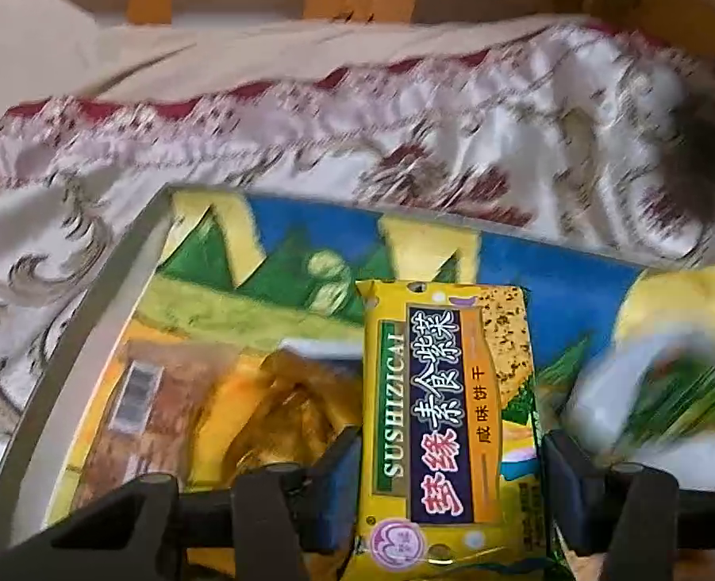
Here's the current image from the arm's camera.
How much distance separates the camera from the surface at <509, 393> in centimetres? Tell me briefly.
15.2 centimetres from the camera.
the camera and the surface at <371, 167> less than 20 centimetres apart? True or false?
False.
Compare the depth of the surface at <643, 367> and the surface at <264, 333>. Which is farther? Tell me briefly.
The surface at <264, 333> is further away.
For this image, is the camera closer to the surface at <245, 302> or not, when compared with the surface at <75, 442>? True or false?
False.
Give me the direct distance from the surface at <652, 277> to the surface at <264, 333>. (Unit: centimetres) Tell me briefly.
I get 21.8 centimetres.
what's the real distance the surface at <509, 393> to the surface at <75, 442>
(Unit: centimetres) Tell me briefly.
Looks like 18.2 centimetres.
Estimate the camera's range to the surface at <652, 277>. (Unit: centimetres) Tell me briefly.
That's 30.9 centimetres.
